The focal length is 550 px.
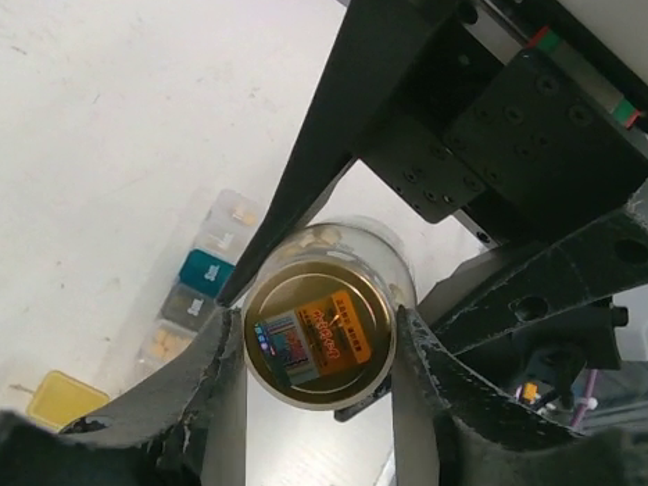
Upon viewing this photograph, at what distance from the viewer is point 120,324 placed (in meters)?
0.37

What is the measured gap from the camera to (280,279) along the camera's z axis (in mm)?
134

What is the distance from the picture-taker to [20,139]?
39.5 centimetres

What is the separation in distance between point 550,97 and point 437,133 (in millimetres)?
45

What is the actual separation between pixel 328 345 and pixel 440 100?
82 millimetres

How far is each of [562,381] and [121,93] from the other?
0.40 meters

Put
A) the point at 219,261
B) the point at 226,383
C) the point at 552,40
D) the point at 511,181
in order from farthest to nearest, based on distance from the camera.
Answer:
the point at 219,261 → the point at 511,181 → the point at 552,40 → the point at 226,383

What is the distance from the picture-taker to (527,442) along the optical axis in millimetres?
61

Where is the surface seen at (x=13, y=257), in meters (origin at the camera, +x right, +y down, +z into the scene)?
(-0.207, 0.010, 0.360)

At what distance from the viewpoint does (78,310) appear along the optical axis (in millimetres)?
362

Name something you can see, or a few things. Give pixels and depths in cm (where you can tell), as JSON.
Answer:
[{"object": "clear pill bottle", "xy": [346, 242]}, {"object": "containers", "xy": [201, 279], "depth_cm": 37.9}]

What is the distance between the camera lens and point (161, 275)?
39.3cm

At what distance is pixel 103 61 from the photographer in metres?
0.45

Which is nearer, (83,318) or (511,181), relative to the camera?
(511,181)

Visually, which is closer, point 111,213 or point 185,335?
point 185,335

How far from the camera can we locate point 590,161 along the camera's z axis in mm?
133

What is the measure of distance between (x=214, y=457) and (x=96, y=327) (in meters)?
0.31

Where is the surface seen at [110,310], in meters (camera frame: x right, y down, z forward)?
(-0.146, 0.046, 0.369)
